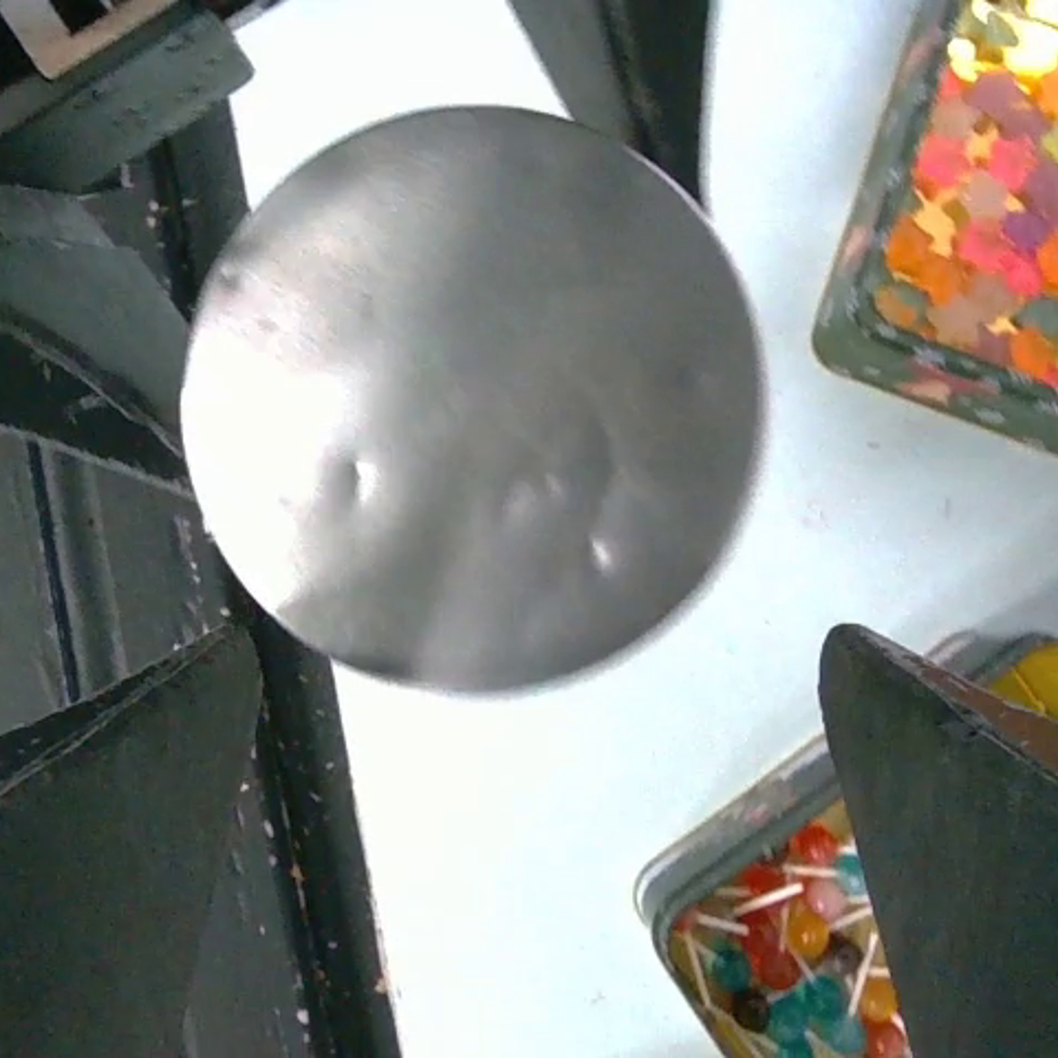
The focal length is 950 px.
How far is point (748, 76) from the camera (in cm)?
38.0
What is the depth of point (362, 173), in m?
0.132
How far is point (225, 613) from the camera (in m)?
0.347
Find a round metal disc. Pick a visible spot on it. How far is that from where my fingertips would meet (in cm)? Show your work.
Where the fingertips would meet: at (534, 644), depth ≈ 14.9 cm
Round metal disc: at (470, 397), depth ≈ 13.0 cm
Ahead = object depth - fingertip depth = 13.0 - 14.9 = -1.9 cm
Right of the fingertips ≈ -0.9 cm
Down from the fingertips ≈ -3.6 cm
Distance = √(ahead² + right² + down²) = √((-1.9)² + (-0.9)² + (-3.6)²) = 4.2 cm
